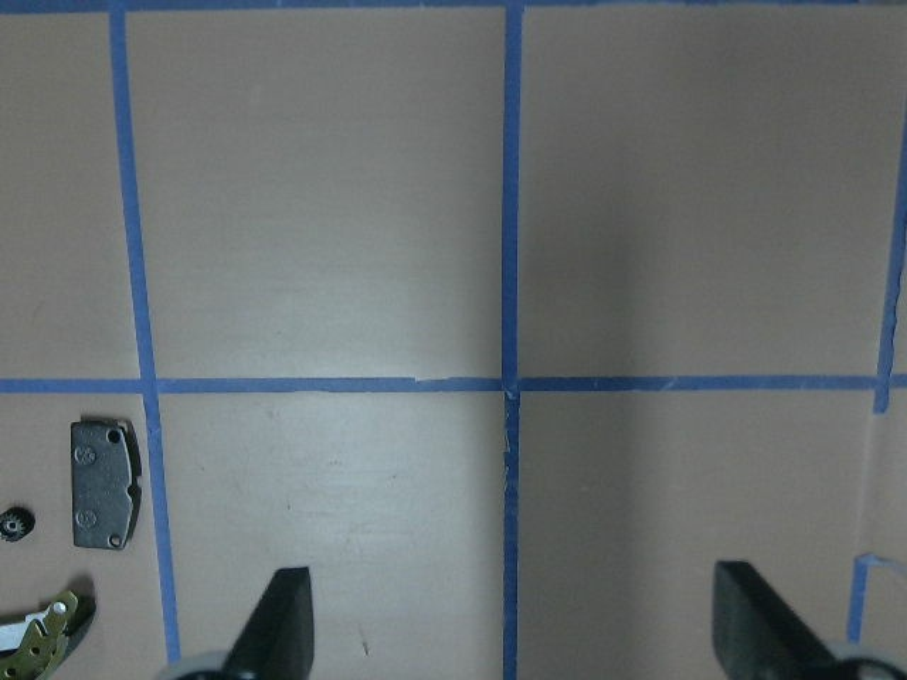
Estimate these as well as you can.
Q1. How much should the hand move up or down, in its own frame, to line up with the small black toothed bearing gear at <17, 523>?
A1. The gripper should go 0.098 m down.

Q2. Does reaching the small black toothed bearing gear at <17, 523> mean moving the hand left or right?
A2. Looks like left.

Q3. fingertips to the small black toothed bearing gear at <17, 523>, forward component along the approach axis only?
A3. Approx. 0.274 m.

